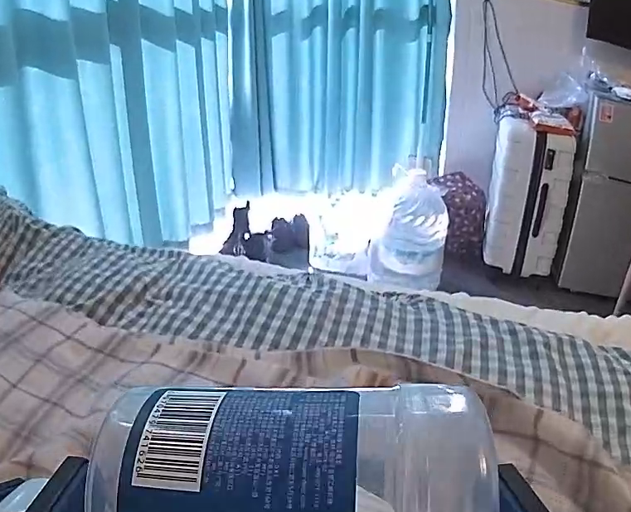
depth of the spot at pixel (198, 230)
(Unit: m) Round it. 2.07 metres
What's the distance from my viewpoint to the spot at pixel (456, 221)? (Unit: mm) 1992 millimetres
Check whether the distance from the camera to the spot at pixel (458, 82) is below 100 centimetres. No
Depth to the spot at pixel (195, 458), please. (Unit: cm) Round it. 9 centimetres
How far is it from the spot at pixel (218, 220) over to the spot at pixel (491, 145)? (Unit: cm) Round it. 125 centimetres
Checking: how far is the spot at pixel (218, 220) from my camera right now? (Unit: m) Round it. 2.21 metres
